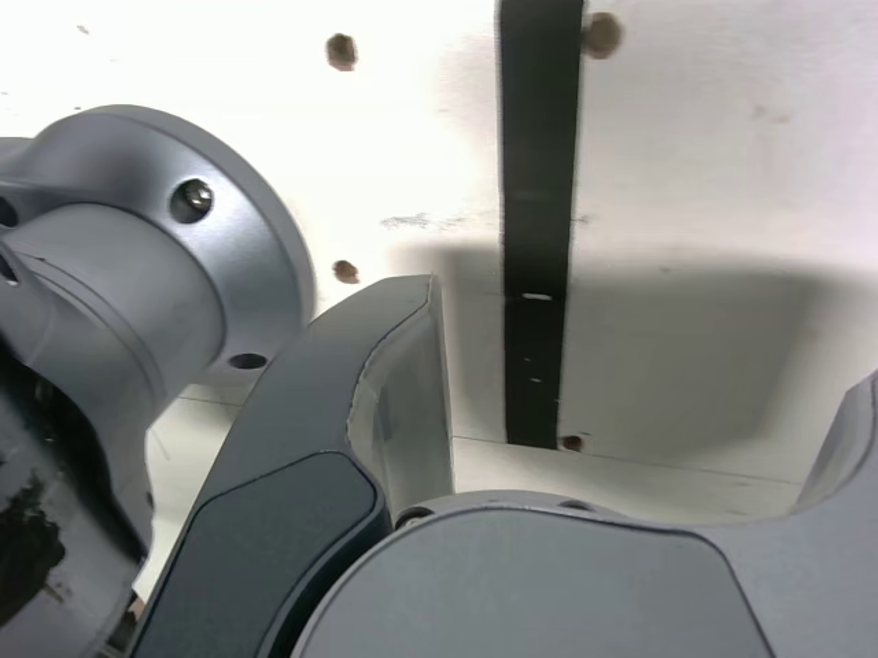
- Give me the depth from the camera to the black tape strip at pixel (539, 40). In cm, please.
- 12.5 cm
